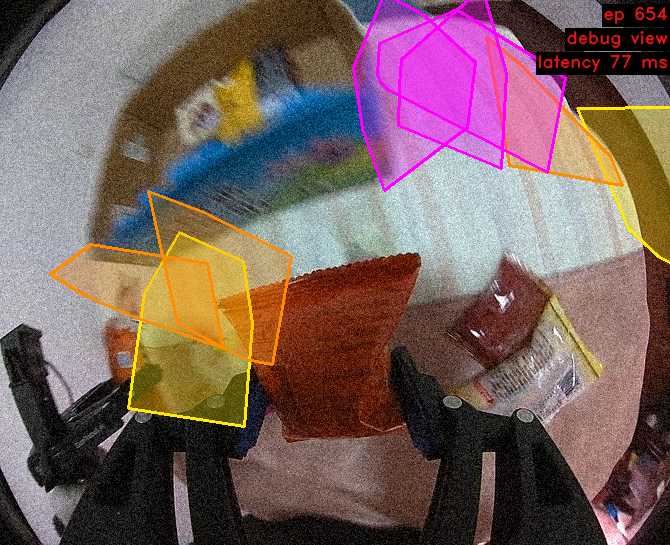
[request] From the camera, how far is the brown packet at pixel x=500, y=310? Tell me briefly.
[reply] Looks like 7.4 inches.
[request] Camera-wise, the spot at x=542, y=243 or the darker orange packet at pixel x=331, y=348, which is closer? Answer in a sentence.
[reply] The darker orange packet at pixel x=331, y=348 is closest.
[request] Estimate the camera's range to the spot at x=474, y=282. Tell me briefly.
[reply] Estimated at 7.8 inches.
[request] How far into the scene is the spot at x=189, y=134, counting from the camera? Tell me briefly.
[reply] Somewhere near 10.9 inches.
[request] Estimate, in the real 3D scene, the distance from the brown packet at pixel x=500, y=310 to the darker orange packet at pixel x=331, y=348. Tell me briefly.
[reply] Best guess: 6.9 inches.
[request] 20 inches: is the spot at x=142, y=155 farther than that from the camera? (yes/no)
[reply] No.
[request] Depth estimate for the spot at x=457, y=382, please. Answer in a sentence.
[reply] The camera is 8.1 inches from the spot at x=457, y=382.
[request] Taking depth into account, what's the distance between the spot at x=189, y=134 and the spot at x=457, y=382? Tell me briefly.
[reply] 17.4 inches
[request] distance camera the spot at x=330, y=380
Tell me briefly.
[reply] Roughly 3.3 inches.
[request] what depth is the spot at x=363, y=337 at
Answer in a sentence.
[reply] It's about 3.2 inches away.
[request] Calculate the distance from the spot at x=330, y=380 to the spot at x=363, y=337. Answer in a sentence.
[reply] That's roughly 0.8 inches.
